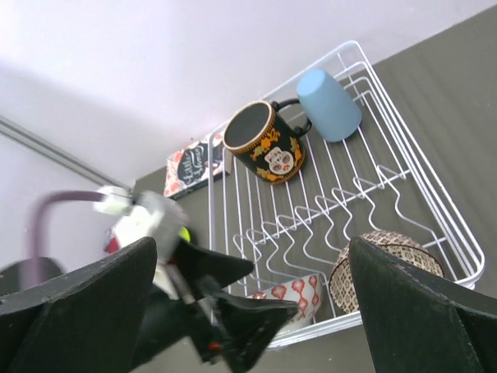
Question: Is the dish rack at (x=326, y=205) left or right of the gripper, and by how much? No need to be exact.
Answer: Right by 0.11 m.

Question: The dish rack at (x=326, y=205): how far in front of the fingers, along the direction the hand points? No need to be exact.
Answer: Roughly 0.24 m.

